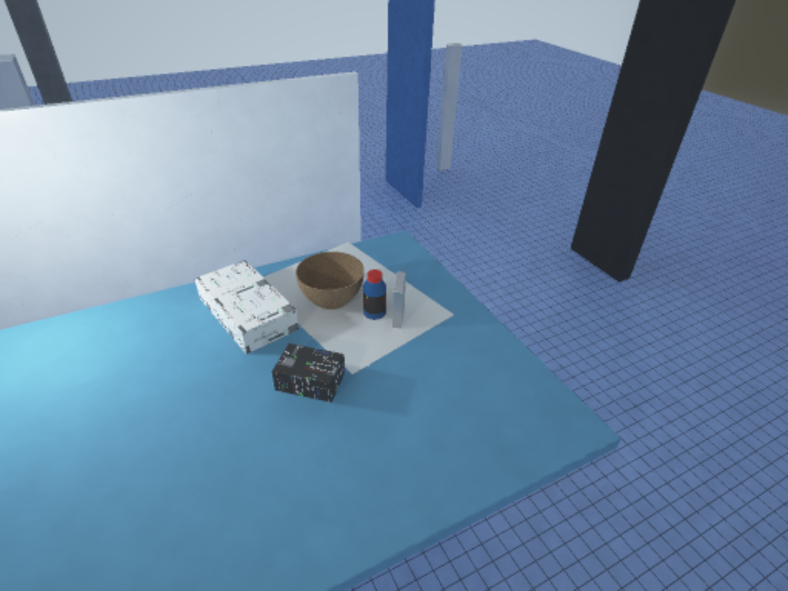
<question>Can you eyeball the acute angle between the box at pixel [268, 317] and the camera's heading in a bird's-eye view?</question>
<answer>41 degrees</answer>
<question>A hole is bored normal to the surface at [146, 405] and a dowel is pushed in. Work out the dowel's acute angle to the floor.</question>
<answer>90 degrees</answer>
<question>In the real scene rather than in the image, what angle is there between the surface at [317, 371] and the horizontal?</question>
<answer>2 degrees</answer>
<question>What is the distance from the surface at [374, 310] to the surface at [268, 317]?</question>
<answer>211 mm</answer>
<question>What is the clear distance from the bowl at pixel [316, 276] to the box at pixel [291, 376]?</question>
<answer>132 mm</answer>
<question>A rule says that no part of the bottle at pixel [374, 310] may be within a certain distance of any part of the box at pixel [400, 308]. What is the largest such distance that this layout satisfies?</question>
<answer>18 mm</answer>
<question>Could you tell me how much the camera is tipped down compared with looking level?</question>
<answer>38 degrees</answer>
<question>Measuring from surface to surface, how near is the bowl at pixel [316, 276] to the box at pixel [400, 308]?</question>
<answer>69 mm</answer>
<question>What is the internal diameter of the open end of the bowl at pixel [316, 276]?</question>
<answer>137 mm</answer>
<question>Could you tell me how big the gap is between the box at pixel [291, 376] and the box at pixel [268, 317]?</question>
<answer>71 mm</answer>
